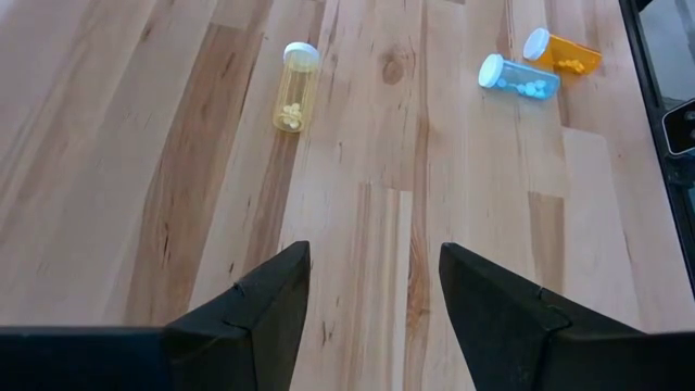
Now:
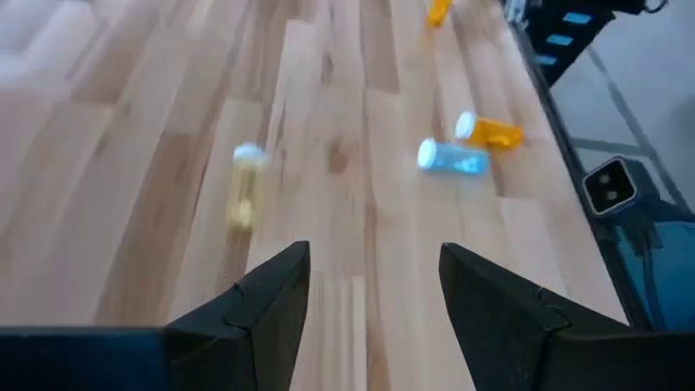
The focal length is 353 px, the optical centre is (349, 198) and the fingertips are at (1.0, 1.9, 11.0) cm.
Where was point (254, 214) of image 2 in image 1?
[303, 117]
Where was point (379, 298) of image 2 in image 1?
[426, 214]
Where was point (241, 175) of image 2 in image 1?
[290, 77]
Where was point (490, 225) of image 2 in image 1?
[550, 156]
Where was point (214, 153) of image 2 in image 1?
[263, 50]
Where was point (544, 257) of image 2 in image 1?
[605, 199]
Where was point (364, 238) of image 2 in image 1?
[414, 153]
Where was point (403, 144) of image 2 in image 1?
[463, 60]
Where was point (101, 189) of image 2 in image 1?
[149, 76]
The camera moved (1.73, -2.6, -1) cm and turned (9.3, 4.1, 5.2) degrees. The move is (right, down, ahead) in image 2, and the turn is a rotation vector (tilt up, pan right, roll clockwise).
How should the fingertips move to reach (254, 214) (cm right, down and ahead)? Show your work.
In image 1: (303, 117)
Lens distortion: small
With the camera's turn undone = (303, 117) rotated by (-9.3, -4.1, -5.2) degrees = (274, 181)
Disparity in y = 181 − 214 = -33 px
Pixels from centre = 181 − 198 = -17 px
Depth = (focal length × move down − pixels from centre × move ahead) / disparity = (353 × (-2.6) − (-17) × (-1)) / (-33) = (-917.8 − 17) / (-33) = -934.8 / (-33) = 28.3 cm
Right of the camera = (x − centre x) × depth / focal length = (254 − 349) × 28.3 / 353 = -7.6 cm
Down from the camera = (y − centre y) × depth / focal length = (214 − 198) × 28.3 / 353 = 1.3 cm
Offset = (right, down, depth) − fingertips = (-7.6, 1.3, 28.3) − (1.0, 1.9, 11.0) = (-8.6, -0.6, 17.3) cm
If I closed now, would that point be between the fingertips? no
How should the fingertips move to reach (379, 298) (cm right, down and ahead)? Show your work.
In image 1: (426, 214)
Lens distortion: small
With the camera's turn undone = (426, 214) rotated by (-9.3, -4.1, -5.2) degrees = (405, 266)
Disparity in y = 266 − 298 = -32 px
Pixels from centre = 266 − 198 = 68 px
Depth = (focal length × move down − pixels from centre × move ahead) / disparity = (353 × (-2.6) − 68 × (-1)) / (-32) = (-917.8 − (-68)) / (-32) = -849.8 / (-32) = 26.6 cm
Right of the camera = (x − centre x) × depth / focal length = (379 − 349) × 26.6 / 353 = 2.3 cm
Down from the camera = (y − centre y) × depth / focal length = (298 − 198) × 26.6 / 353 = 7.5 cm
Offset = (right, down, depth) − fingertips = (2.3, 7.5, 26.6) − (1.0, 1.9, 11.0) = (1.3, 5.6, 15.6) cm
If I closed now, would that point be between the fingertips? no
